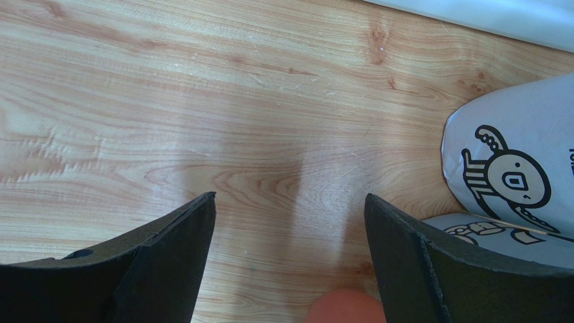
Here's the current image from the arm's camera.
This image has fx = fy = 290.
(1) Reading the picture upward from its lower edge, which comes last, the grey printed roll located at (505,175) or the orange handle located at (344,307)?
Solution: The grey printed roll.
(2) After applying np.flipud to the image, which would appear higher, the orange handle located at (344,307) or the grey printed roll located at (505,175)?
Solution: The orange handle.
(3) Looking from the camera, where would a wedge on the grey printed roll located at (505,175) stop it from drifting sideways into the orange handle located at (344,307), right or left?
Solution: Left.
(4) Is pulling the orange handle located at (344,307) to the left in the photo a way to move it away from the grey printed roll located at (505,175)?
Solution: Yes.
